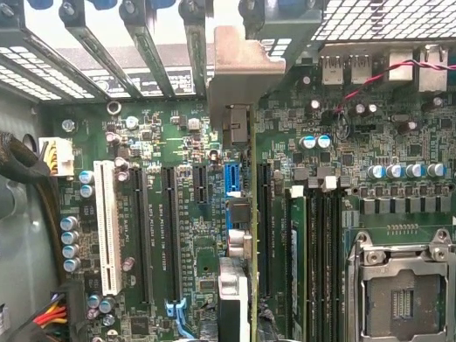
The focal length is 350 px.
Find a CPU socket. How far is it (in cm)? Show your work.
Pixel: (402, 287)
Endpoints: (346, 300), (455, 300)
Apparent span = 455 − 346 = 109 px
True span ≈ 7.8 cm
Depth = focal length × true span ÷ apparent span = 350 × 7.8 ÷ 109 = 25.0 cm
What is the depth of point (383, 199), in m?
0.227
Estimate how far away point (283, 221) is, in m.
0.231
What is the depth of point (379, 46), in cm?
19.3
